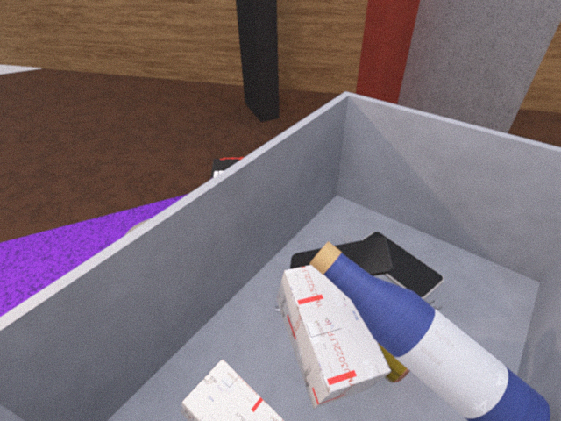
Estimate the real-world distance between the box at column 328, row 338 and the spot at pixel column 381, row 277.
It's about 10.3 in.
Estimate the real-world distance between the spot at pixel column 407, row 274 and the bottle at column 433, row 346.
It's about 10.5 in.
Estimate the real-world distance between the spot at pixel column 7, row 332 and the spot at pixel column 163, row 155.
It's about 91.5 in.
Estimate the real-world distance between the spot at pixel column 190, row 324 and the spot at pixel column 391, row 167.
It's about 16.5 in.
What distance is the box at column 328, row 338 from the camera at?
Approximately 12.8 in.
Which of the two, the spot at pixel column 437, row 24 or the bottle at column 433, row 346, is further from the camera?
That's the spot at pixel column 437, row 24.
